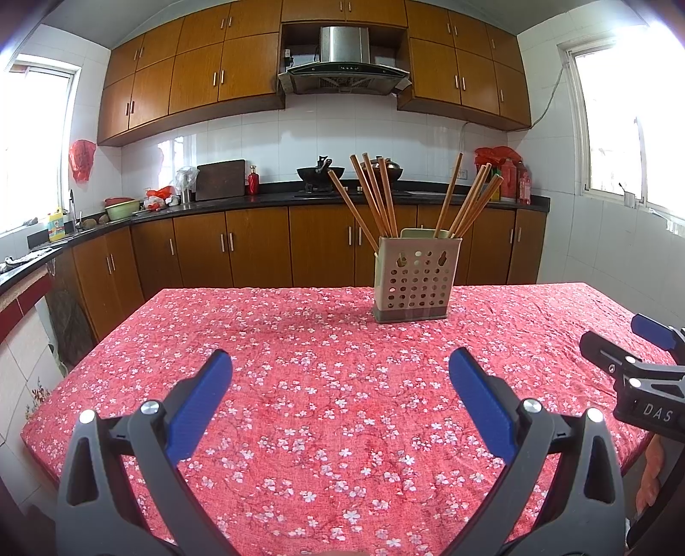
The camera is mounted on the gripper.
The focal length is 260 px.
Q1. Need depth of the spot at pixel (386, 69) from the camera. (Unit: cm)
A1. It's 123.0 centimetres away.

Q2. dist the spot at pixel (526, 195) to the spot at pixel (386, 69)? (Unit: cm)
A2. Roughly 132.6 centimetres.

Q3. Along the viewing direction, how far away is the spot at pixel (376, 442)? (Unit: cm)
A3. 20.4 centimetres, roughly.

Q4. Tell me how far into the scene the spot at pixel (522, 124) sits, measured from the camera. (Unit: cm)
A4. Roughly 145.7 centimetres from the viewpoint.

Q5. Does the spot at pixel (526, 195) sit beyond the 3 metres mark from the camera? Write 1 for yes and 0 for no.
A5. 0

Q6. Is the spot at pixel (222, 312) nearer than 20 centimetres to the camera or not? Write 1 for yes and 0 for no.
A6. 0

